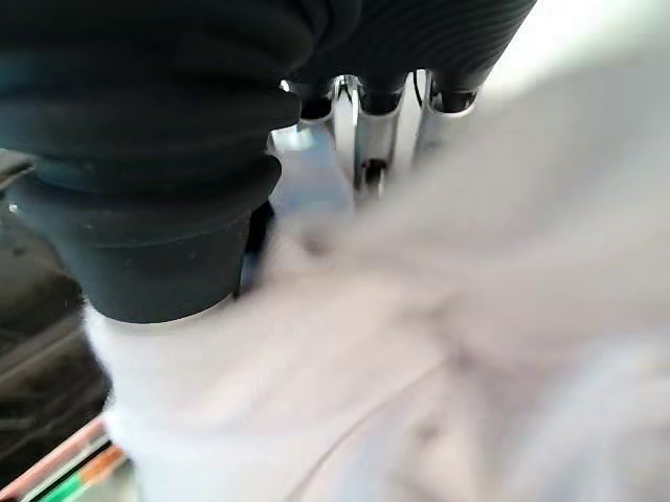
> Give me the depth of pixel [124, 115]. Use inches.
Approximately 1.7 in.
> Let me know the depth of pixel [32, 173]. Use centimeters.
Approximately 6.1 cm.
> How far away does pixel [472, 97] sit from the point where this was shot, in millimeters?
Approximately 107 mm.
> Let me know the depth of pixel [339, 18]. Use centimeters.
Approximately 5.8 cm.
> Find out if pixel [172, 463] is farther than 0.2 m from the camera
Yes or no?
No.
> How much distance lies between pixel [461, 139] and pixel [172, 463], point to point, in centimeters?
Approximately 14.2 cm.
